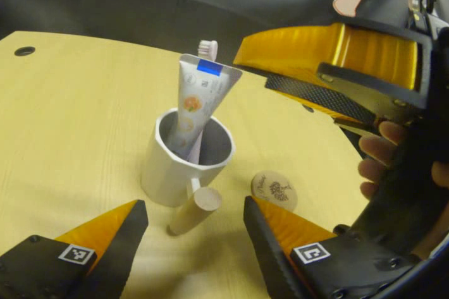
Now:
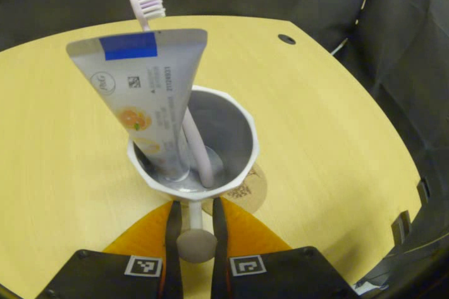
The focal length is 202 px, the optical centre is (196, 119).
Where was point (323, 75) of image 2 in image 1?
[328, 135]
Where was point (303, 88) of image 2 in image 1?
[314, 141]
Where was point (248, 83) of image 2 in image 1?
[281, 130]
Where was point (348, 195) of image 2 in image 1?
[341, 217]
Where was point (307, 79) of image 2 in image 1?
[317, 136]
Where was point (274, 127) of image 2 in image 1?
[296, 162]
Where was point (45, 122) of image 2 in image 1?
[130, 114]
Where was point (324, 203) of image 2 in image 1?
[326, 218]
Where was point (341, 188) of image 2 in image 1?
[336, 212]
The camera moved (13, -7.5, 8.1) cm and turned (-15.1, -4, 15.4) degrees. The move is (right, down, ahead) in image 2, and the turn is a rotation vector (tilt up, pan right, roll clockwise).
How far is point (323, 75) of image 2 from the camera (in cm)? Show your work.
In image 1: (328, 135)
Lens distortion: too large to triangulate
Depth by eye ≈ 42.5 cm
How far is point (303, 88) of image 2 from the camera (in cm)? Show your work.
In image 1: (314, 141)
Lens distortion: too large to triangulate
Depth by eye ≈ 37.5 cm
